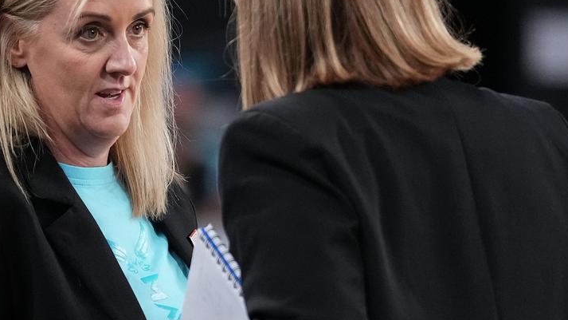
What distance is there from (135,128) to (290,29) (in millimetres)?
1204

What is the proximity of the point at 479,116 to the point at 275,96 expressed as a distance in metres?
0.29

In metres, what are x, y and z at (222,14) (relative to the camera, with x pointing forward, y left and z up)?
(15.81, 0.38, 0.90)

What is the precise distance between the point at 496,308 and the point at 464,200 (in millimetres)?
150

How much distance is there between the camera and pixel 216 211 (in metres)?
13.6

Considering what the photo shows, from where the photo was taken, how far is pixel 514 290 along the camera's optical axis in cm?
344

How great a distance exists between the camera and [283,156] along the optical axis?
3240 millimetres

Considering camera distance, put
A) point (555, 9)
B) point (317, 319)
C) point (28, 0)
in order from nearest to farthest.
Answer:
point (317, 319), point (28, 0), point (555, 9)

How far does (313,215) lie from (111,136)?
1132 millimetres

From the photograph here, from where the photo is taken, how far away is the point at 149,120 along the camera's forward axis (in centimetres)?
477

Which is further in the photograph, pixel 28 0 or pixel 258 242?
pixel 28 0

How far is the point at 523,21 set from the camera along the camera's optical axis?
1817 cm

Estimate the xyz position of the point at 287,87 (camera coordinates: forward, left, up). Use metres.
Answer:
(3.55, 0.00, 0.10)

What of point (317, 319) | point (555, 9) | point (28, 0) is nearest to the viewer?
point (317, 319)

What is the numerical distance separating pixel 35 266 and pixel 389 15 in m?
0.73

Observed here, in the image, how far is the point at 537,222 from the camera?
3.52 m

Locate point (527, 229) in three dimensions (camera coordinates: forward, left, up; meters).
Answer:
(3.50, -0.33, -0.10)

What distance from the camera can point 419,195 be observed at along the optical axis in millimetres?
3370

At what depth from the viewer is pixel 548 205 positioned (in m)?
3.55

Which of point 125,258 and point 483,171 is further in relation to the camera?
point 125,258

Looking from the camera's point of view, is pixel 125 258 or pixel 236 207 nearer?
pixel 236 207

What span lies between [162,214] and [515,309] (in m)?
1.24

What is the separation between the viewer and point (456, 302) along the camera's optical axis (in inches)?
132
